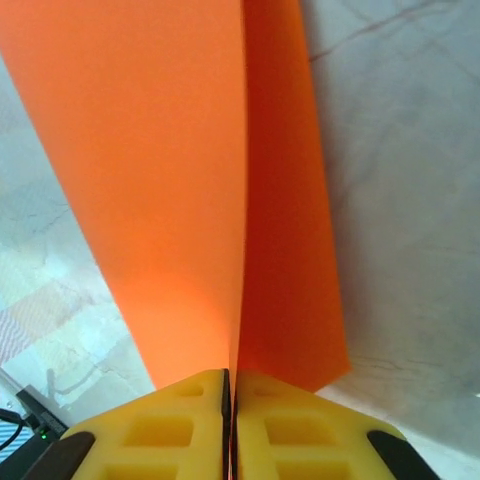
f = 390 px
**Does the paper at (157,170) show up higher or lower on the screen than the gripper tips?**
higher

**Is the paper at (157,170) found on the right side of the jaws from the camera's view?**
no

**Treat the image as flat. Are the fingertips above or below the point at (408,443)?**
above

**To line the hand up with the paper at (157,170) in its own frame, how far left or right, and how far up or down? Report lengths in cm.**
left by 1.8 centimeters / up by 4.6 centimeters

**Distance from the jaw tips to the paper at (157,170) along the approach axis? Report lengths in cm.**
around 2.5 centimeters

